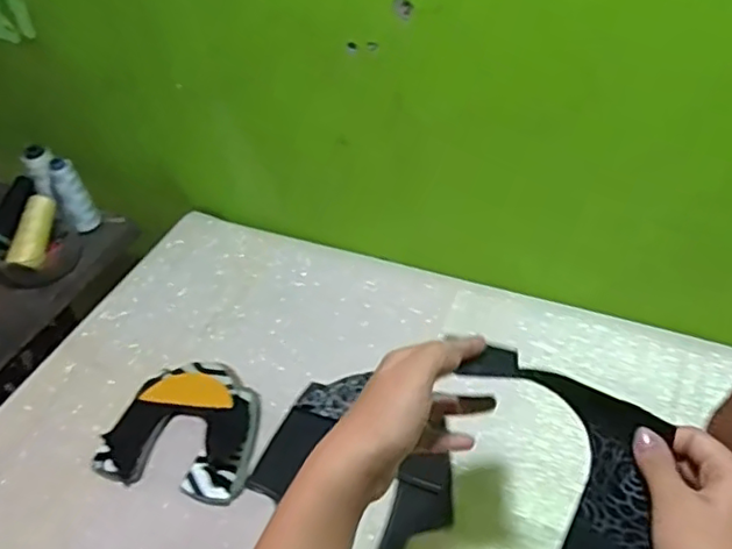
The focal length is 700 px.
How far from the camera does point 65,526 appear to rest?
0.685 meters

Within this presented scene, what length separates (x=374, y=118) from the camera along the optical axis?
0.764 m

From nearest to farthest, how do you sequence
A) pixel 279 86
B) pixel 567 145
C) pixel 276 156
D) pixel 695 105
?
pixel 695 105 → pixel 567 145 → pixel 279 86 → pixel 276 156

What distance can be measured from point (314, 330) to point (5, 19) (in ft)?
1.938

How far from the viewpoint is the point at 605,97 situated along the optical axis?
0.661m

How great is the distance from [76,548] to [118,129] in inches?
23.90

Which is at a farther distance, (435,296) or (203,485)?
(435,296)

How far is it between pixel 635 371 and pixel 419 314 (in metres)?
0.252

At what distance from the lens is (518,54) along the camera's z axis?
659 mm

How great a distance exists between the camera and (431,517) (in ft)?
2.122

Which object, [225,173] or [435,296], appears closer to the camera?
[435,296]

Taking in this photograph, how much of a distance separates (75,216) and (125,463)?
1.402 ft

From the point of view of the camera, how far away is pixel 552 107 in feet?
2.247

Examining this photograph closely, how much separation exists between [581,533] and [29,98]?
1.042 meters

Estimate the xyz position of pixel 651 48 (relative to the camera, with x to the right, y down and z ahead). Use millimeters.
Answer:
(255, -202, 621)

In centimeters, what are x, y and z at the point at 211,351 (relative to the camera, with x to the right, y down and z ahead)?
(-18.6, 9.3, 83.6)

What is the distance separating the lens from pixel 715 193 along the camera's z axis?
0.663 m

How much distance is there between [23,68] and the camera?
3.471ft

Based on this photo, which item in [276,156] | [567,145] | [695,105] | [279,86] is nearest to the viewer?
[695,105]

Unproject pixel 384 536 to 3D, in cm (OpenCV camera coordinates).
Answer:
(1.7, 23.9, 63.3)

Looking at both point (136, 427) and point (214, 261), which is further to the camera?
point (214, 261)

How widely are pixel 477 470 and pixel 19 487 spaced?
1.545 ft

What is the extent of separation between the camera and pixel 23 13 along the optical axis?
0.926 m
